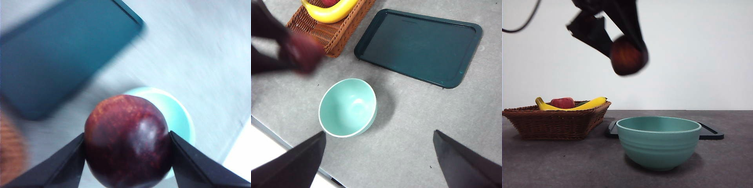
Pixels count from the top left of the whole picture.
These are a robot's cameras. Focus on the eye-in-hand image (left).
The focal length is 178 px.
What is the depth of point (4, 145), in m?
0.20
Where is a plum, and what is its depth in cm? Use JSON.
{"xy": [127, 141], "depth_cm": 9.4}
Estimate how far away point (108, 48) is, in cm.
31.9
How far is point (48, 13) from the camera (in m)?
0.32
